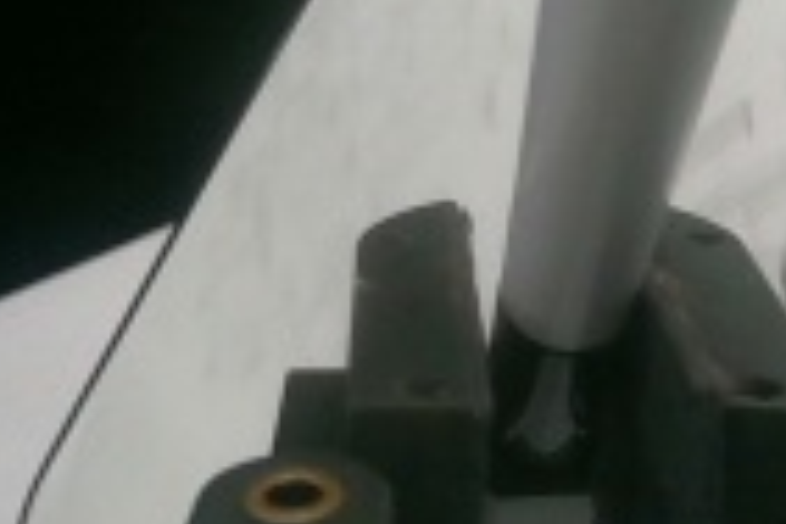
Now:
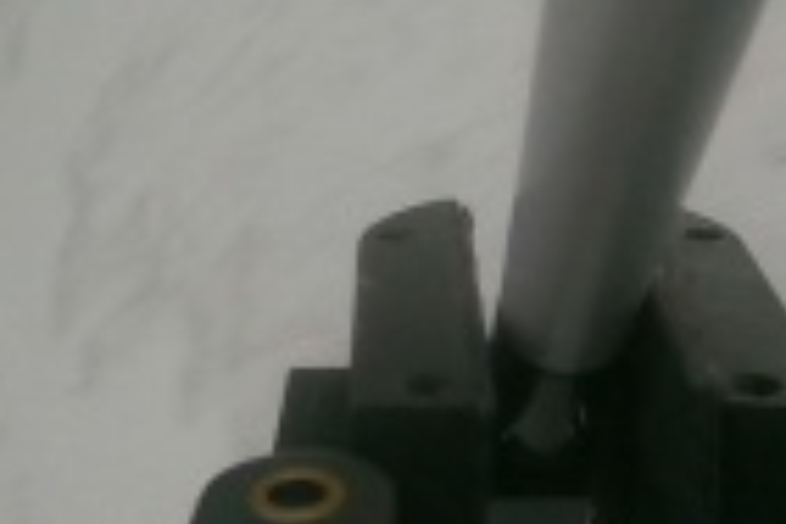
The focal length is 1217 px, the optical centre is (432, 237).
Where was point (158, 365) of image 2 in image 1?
hidden
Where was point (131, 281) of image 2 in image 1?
hidden
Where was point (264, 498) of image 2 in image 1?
on the gripper
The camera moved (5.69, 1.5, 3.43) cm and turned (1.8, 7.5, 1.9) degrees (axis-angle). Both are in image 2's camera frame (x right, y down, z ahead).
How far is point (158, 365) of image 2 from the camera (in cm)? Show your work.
Match in image 1: hidden, so can't triangulate
Depth: about 17.2 cm
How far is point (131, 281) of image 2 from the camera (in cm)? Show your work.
Match in image 1: hidden, so can't triangulate
Depth: about 18.4 cm
